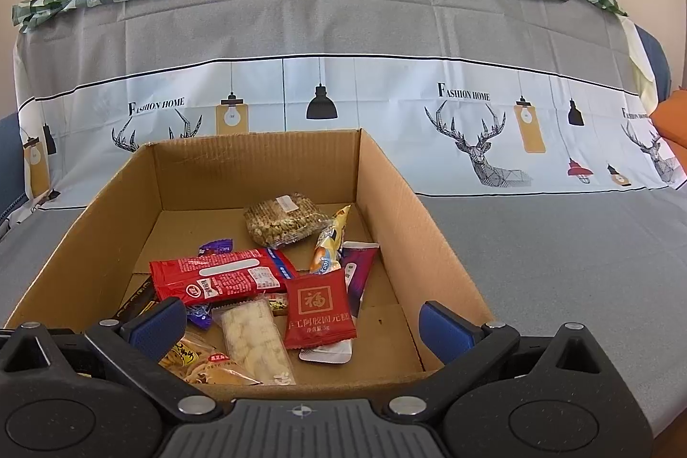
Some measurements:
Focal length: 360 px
Q1. Going by the picture, should the cardboard box at (180, 195) be shifted left or right to make it less off-centre?
A1. right

Q2. Swinging the camera left or right: which one points it more away from the cardboard box at (180, 195)?
A2. right

